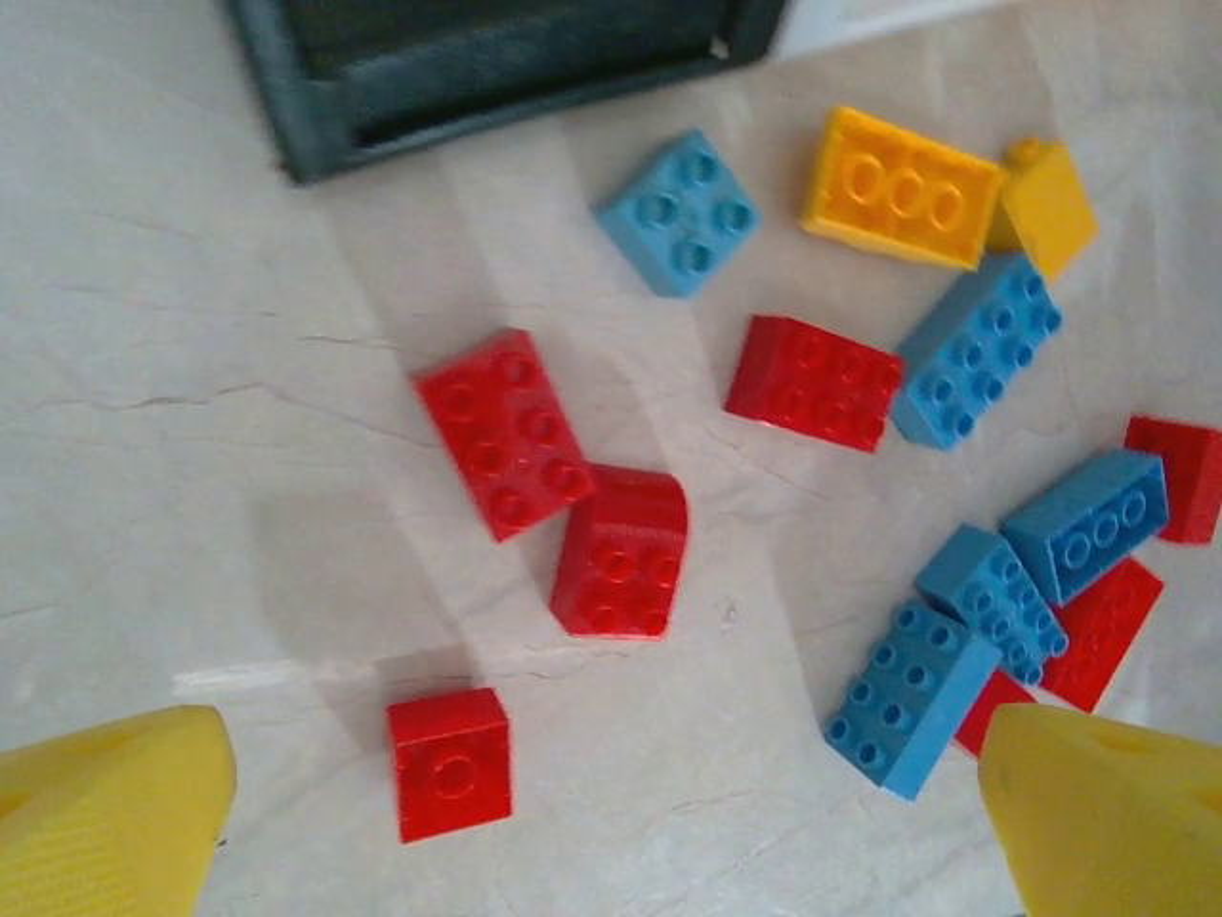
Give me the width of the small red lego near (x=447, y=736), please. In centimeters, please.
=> 3.1 centimeters.
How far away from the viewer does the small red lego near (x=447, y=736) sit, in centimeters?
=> 20.0 centimeters.
